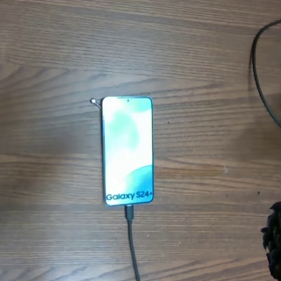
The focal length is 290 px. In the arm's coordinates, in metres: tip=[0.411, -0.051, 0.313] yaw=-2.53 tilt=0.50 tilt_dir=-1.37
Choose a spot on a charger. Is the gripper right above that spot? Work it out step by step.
Charger: at (132, 250)
Spot straight below the gripper: (62, 146)
Error right in the image ≈ 0.106 m
Error up in the image ≈ -0.157 m
Image right, in the arm's axes = (cos(yaw), sin(yaw)) = (cos(-2.53), sin(-2.53)) = (-0.819, -0.574)
Image up, in the arm's axes = (-sin(yaw), cos(yaw)) = (0.574, -0.819)
Move = error right × image right + error up × image up = 0.106 × (-0.819, -0.574) + (-0.157) × (0.574, -0.819) = (-0.177, 0.068) m
Goal = tip + move = (0.411, -0.051) + (-0.177, 0.068) = (0.234, 0.017) m
Distance to move = √((-0.177)² + 0.068²) = 0.190 m
Lined up (within 0.02 m)? 0.190 ≥ 0.02, so no
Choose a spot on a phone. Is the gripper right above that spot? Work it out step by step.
Phone: at (128, 149)
Spot straight below the gripper: (62, 146)
Error right in the image ≈ 0.094 m
Error up in the image ≈ -0.004 m
Image right, in the arm's axes = (cos(yaw), sin(yaw)) = (cos(-2.53), sin(-2.53)) = (-0.819, -0.574)
Image up, in the arm's axes = (-sin(yaw), cos(yaw)) = (0.574, -0.819)
Move = error right × image right + error up × image up = 0.094 × (-0.819, -0.574) + (-0.004) × (0.574, -0.819) = (-0.079, -0.051) m
Goal = tip + move = (0.411, -0.051) + (-0.079, -0.051) = (0.332, -0.102) m
Distance to move = √((-0.079)² + (-0.051)²) = 0.094 m
Lined up (within 0.02 m)? 0.094 ≥ 0.02, so no
